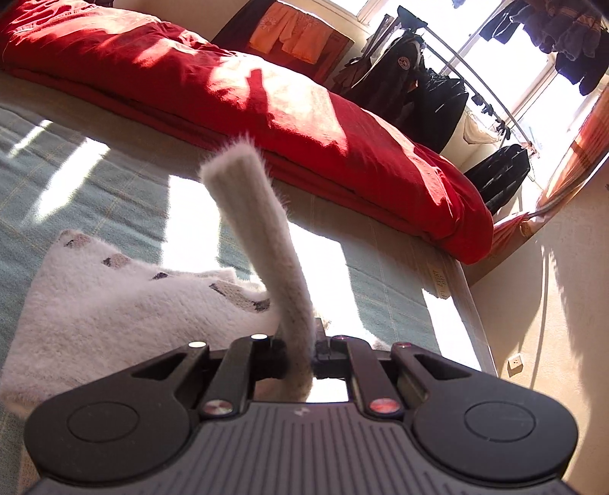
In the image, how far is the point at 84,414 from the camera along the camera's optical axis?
0.045 m

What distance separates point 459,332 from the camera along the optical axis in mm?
588

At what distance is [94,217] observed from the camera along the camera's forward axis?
296 millimetres

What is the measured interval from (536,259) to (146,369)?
1.988 meters

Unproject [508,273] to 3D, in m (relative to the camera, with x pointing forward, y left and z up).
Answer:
(1.510, -1.369, -0.106)

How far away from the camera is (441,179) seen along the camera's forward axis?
0.761m

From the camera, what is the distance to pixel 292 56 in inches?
48.31

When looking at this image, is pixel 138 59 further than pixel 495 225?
No

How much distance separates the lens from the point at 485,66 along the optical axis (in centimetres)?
162.3

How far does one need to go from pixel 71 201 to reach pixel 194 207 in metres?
0.190

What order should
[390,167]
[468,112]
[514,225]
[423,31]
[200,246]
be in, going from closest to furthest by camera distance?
[200,246]
[390,167]
[423,31]
[514,225]
[468,112]

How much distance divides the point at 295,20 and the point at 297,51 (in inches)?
7.52

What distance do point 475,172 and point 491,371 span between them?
1811 millimetres

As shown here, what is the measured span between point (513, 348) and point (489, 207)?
965 mm

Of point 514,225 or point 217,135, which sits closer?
point 217,135

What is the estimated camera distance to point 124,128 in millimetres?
424

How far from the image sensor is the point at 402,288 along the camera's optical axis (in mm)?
562

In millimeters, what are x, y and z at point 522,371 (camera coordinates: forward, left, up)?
(1172, -1285, -665)

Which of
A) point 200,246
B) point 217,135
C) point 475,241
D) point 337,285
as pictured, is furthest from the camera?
point 475,241

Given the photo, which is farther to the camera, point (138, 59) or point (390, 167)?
point (390, 167)

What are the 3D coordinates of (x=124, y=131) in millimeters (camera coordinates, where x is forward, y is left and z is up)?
(418, 332, 236)

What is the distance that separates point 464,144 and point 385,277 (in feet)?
7.292

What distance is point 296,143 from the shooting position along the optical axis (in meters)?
0.536
